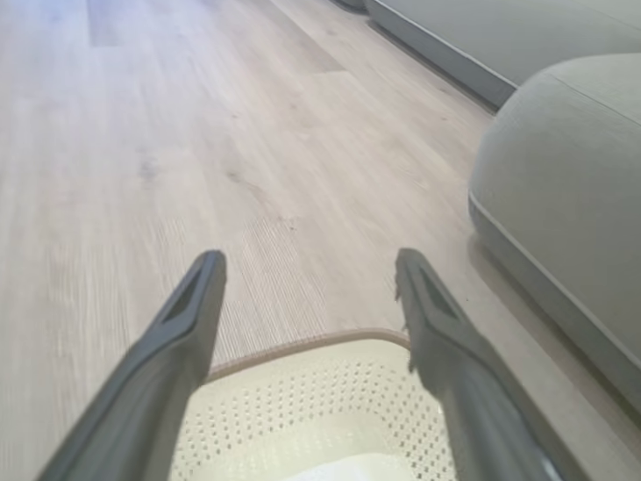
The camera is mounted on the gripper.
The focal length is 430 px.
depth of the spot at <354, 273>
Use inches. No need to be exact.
29

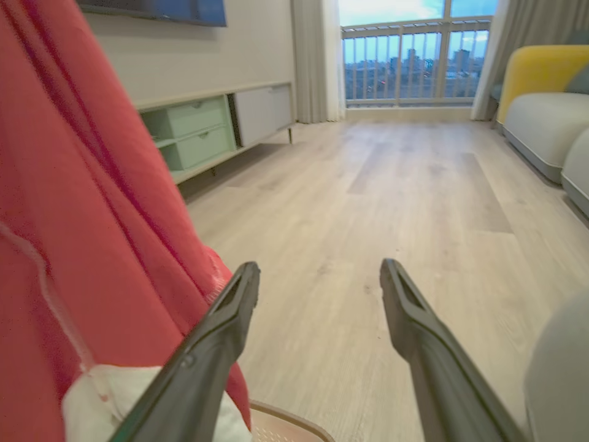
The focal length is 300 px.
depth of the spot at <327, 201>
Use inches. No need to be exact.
63

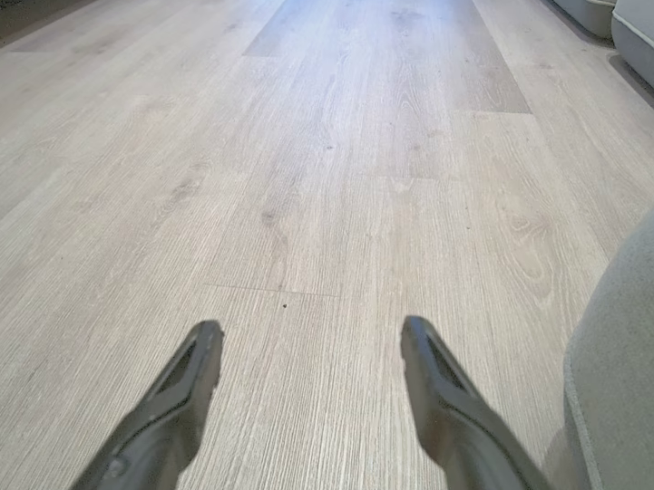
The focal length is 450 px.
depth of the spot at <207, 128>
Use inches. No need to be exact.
39

